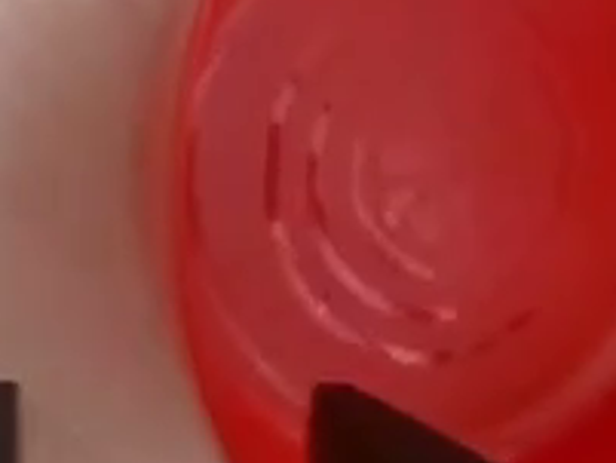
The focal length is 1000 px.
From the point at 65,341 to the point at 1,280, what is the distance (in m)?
0.014

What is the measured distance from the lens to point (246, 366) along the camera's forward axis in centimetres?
14.7

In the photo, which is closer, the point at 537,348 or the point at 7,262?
the point at 7,262

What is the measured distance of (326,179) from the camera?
151 millimetres

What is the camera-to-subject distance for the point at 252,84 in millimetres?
145

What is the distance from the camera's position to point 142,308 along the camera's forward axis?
6.20 inches

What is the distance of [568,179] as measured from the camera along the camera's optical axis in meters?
0.169

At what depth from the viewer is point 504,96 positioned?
163 mm

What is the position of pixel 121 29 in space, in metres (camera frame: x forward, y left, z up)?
(0.154, 0.029, 0.032)

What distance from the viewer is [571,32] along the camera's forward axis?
0.166 metres

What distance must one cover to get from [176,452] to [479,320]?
2.05 inches

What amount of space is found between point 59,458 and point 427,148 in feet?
0.242

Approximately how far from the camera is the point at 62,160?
5.92 inches

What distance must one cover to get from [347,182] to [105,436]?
0.055m

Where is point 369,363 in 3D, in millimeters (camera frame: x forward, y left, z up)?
(156, -8, -20)

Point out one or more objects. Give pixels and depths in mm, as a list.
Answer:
- upright red bowl (525, 160): 166 mm
